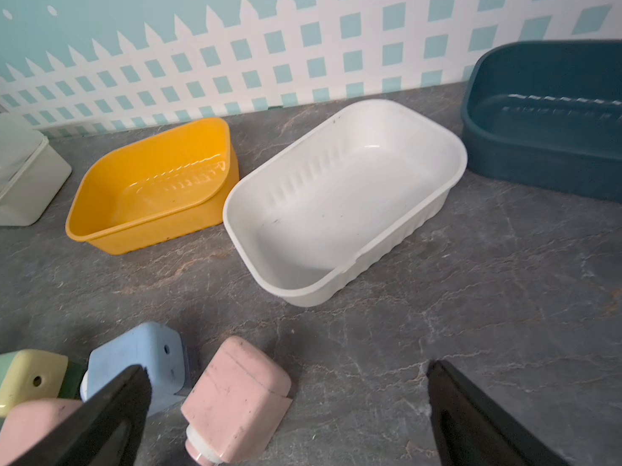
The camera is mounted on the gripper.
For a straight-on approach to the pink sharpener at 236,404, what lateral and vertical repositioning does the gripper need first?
0.036 meters to the left, then 0.109 meters down
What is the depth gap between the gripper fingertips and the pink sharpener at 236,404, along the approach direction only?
0.065 meters
